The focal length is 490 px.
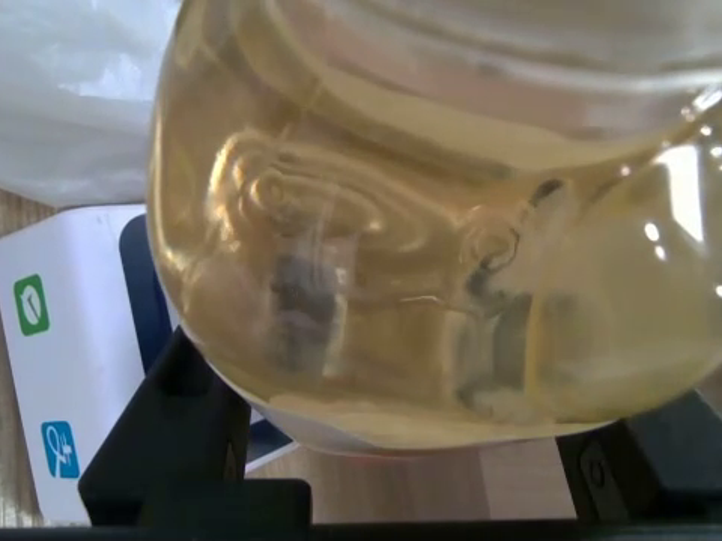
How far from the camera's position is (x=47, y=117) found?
12.3 centimetres

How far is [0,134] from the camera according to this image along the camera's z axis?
12.7 cm

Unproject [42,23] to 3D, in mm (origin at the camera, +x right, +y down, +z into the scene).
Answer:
(-66, -52, 99)

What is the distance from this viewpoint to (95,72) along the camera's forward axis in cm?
11.5

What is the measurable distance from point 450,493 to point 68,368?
0.293 metres

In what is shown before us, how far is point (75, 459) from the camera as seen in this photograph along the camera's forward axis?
0.411ft

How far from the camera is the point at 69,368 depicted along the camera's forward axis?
0.120 meters

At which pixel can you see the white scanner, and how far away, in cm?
(45, 374), 12.5 cm

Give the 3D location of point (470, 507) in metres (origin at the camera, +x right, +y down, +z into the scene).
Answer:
(0.080, 0.173, 0.362)

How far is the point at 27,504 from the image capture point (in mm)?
138

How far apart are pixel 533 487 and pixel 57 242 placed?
36.4cm

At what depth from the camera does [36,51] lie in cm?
10.4

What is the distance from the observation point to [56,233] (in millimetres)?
121

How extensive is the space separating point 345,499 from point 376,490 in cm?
2.9

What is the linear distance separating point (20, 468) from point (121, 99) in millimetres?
109

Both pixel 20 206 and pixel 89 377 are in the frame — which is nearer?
pixel 89 377

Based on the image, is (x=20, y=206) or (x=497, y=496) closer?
(x=20, y=206)
